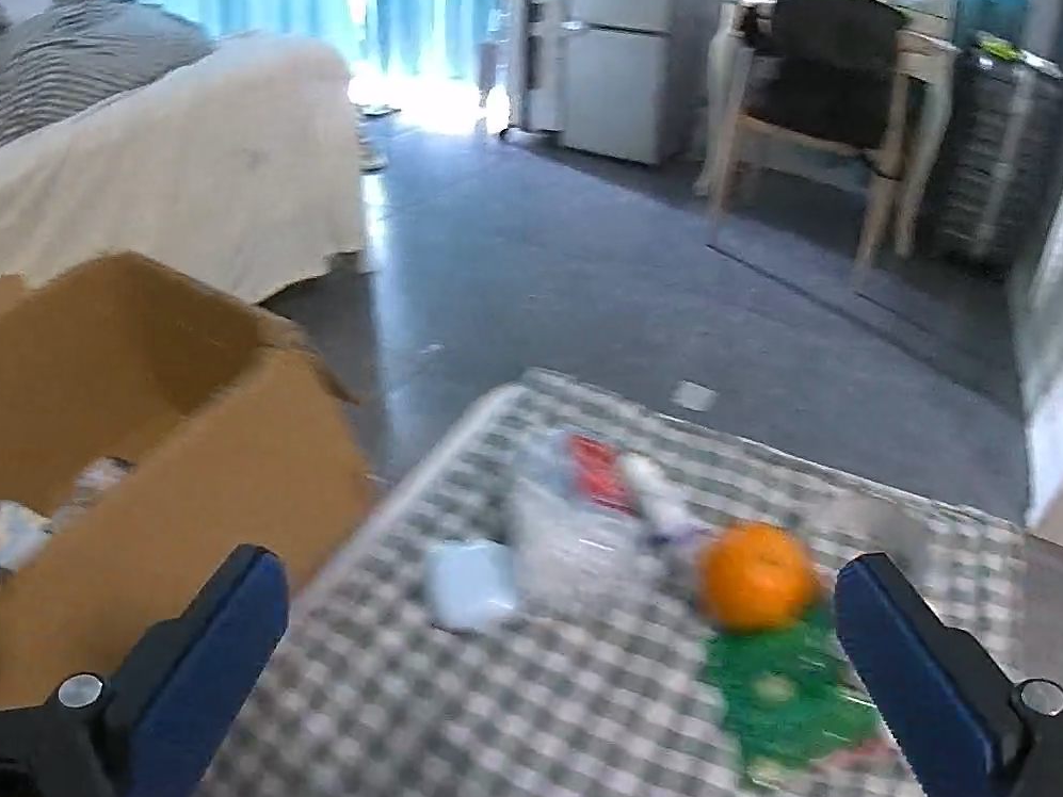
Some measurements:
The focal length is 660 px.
- Within the frame, could more equal-width items be lined up side by side to the left of the box at (117, 394) than to its right?
- no
- To move the green card at (778, 693) toward the middle of the image, do I slide it right or left?
- left
- If you cut the photo in half but wanted to keep the green card at (778, 693), which half would you throw away, right or left?
- left
